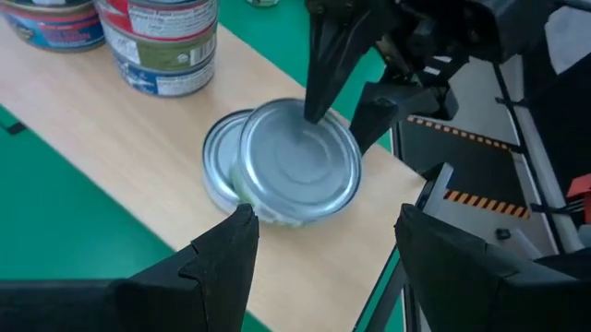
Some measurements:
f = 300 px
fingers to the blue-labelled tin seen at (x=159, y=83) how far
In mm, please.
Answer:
Distance is 203 mm.
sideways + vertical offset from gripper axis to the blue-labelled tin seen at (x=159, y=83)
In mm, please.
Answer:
To center the blue-labelled tin seen at (x=159, y=83) on the tool axis, the gripper moves 124 mm to the left and 38 mm up.
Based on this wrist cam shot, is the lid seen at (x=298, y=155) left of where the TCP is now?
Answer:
yes
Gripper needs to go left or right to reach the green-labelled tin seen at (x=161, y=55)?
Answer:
For the green-labelled tin seen at (x=161, y=55), it's left.
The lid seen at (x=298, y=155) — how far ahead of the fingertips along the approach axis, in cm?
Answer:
Close to 9.3 cm.
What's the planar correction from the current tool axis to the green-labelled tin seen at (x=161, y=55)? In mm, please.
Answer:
Move the gripper 111 mm to the left and 59 mm up.
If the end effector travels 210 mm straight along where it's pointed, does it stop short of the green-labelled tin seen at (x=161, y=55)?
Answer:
no
